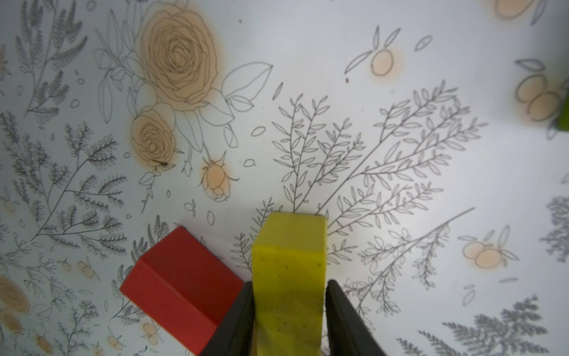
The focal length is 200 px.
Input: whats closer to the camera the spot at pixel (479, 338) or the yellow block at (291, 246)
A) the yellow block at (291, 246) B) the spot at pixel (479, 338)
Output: A)
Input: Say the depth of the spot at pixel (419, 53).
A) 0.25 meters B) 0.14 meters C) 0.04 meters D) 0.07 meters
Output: D)
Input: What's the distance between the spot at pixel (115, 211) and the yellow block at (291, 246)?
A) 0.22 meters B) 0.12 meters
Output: B)
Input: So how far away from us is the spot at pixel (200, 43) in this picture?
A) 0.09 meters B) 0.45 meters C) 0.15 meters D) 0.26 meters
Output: A)
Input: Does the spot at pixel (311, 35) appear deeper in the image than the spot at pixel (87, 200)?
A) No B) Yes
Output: A)
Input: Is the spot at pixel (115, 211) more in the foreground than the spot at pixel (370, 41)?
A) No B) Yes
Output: A)
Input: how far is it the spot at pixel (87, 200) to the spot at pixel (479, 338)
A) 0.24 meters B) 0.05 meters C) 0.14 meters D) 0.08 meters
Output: A)
